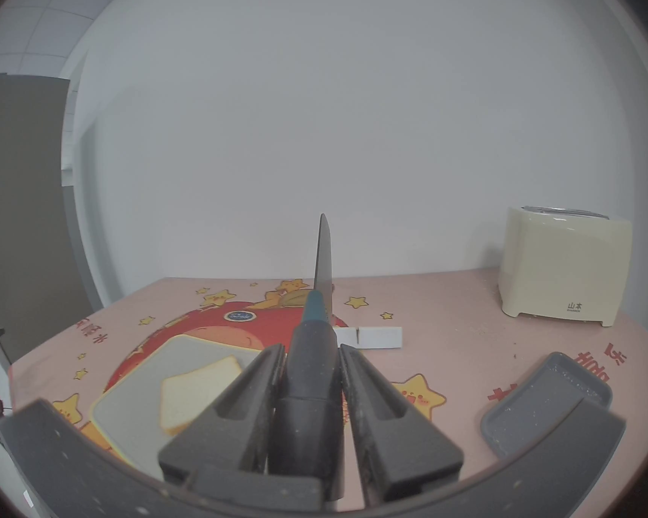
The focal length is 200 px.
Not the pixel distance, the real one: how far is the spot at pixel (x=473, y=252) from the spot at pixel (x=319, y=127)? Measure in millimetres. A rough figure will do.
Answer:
About 451 mm
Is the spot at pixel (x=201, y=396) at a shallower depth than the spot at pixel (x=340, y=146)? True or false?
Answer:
True
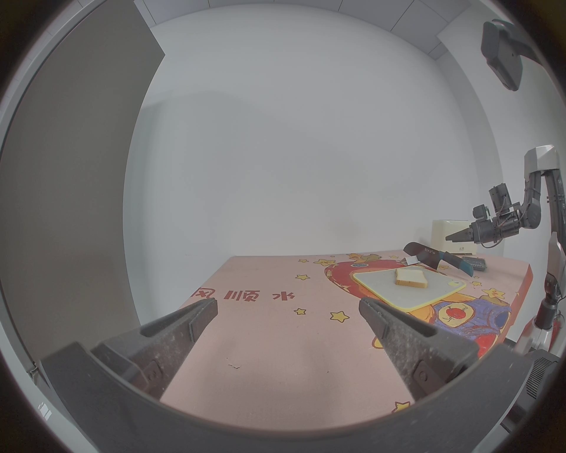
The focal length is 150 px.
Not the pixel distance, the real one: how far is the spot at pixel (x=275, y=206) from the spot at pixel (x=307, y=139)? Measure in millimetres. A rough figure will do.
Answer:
About 329 mm
